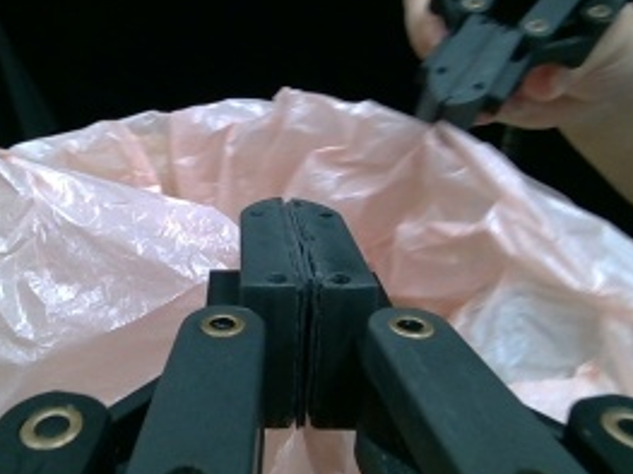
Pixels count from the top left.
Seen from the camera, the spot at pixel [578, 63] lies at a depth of 194 millimeters.
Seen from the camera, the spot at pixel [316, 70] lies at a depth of 1214 millimeters.
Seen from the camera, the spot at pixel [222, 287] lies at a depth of 91 millimeters.
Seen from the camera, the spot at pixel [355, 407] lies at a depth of 88 millimeters.
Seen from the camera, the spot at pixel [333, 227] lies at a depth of 109 millimeters.
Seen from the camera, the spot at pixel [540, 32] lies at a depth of 176 millimeters.
